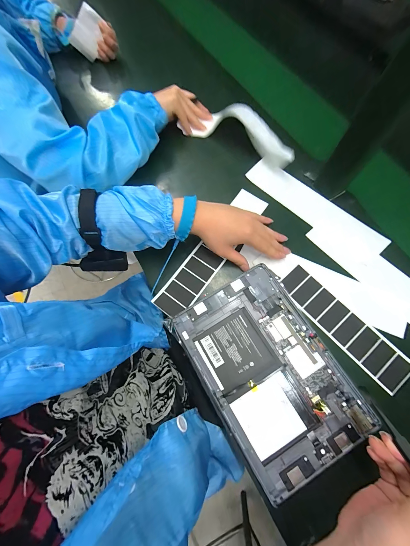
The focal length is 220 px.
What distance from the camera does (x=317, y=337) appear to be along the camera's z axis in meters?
0.31

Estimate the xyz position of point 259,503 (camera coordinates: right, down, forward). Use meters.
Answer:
(0.201, 0.852, 0.807)

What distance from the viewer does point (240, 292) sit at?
334 mm

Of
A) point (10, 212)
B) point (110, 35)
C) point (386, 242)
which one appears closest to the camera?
point (10, 212)

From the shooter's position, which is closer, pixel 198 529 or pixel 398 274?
pixel 398 274

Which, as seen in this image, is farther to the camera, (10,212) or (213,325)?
(213,325)

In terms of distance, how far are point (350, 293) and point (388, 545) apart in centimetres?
26.6

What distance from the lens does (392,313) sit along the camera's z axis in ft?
1.08

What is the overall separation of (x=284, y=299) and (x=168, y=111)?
41.1 cm

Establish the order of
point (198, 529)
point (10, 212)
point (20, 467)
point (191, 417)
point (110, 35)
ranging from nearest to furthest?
point (20, 467)
point (10, 212)
point (191, 417)
point (110, 35)
point (198, 529)

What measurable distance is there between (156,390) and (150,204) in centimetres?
28.1

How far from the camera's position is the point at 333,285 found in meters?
0.35

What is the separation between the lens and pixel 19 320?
172mm

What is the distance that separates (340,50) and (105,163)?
1307 millimetres

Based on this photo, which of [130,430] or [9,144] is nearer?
[130,430]

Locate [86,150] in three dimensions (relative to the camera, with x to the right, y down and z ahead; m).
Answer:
(-0.205, -0.212, 0.378)

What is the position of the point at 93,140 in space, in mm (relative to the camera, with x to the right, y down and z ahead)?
(-197, -234, 386)

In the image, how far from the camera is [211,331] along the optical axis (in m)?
0.32

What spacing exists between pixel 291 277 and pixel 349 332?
116 mm

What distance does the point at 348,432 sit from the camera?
0.28m

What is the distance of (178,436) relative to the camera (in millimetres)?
276

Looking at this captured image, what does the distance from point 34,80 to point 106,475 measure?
534 millimetres

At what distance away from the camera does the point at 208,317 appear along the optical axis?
32.8 cm
